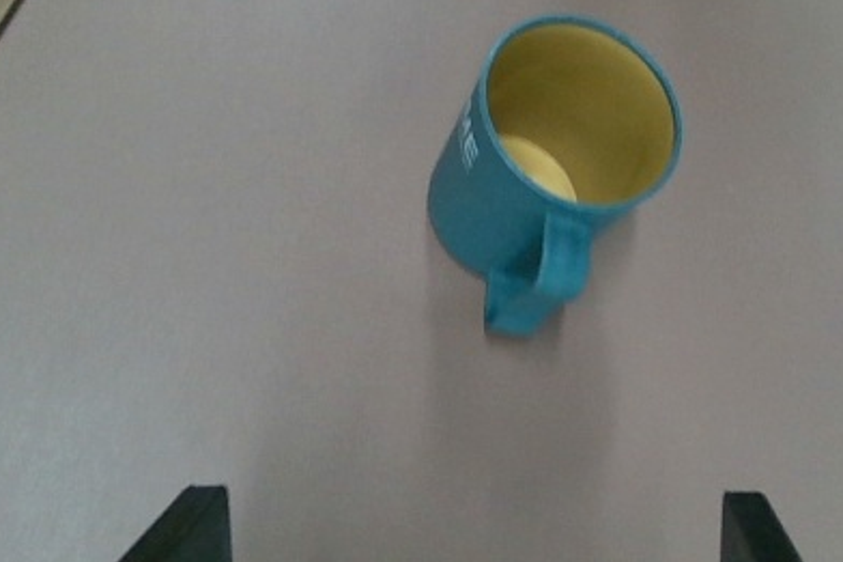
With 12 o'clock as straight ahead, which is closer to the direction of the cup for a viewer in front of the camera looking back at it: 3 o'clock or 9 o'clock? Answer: 9 o'clock
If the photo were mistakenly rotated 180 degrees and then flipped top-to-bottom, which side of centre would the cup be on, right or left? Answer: left
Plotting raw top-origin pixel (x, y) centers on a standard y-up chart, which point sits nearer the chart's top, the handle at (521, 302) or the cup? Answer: the handle
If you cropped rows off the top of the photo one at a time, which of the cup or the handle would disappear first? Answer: the cup
